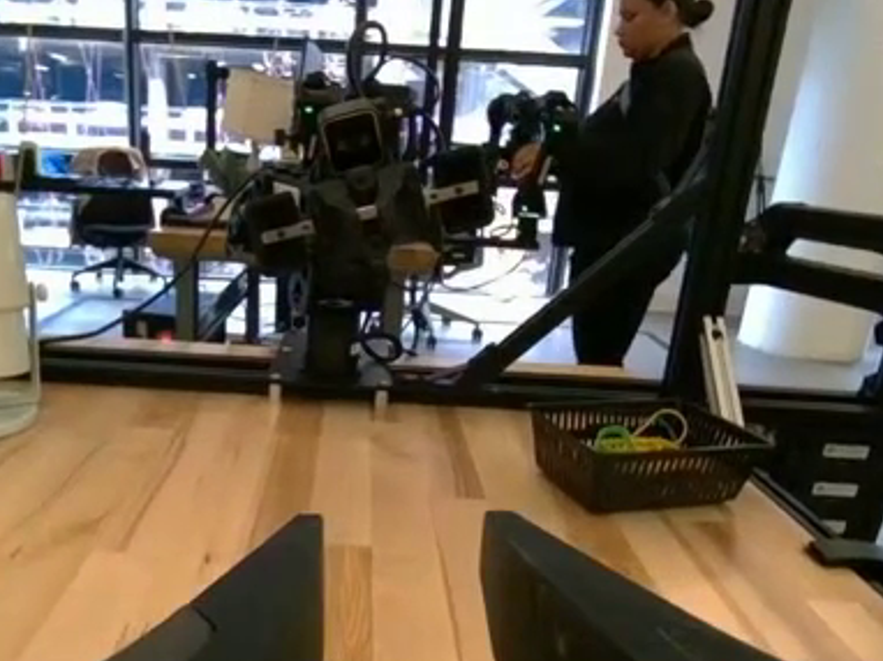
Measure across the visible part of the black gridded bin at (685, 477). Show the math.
Real size ≈ 17.4 cm
Edge pixels: (536, 460), (769, 450)
Apparent size = √((769 − 536)² + (460 − 450)²) = 233 px
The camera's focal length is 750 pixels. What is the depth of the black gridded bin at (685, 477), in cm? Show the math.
Distance = focal length × real size ÷ apparent size = 750 × 17.4 ÷ 233 = 56.0 cm
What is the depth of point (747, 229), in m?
0.775
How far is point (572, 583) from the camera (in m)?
0.081
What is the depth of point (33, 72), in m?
3.968
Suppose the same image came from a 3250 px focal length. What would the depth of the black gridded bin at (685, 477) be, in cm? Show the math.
Distance = focal length × real size ÷ apparent size = 3250 × 17.4 ÷ 233 = 242.7 cm
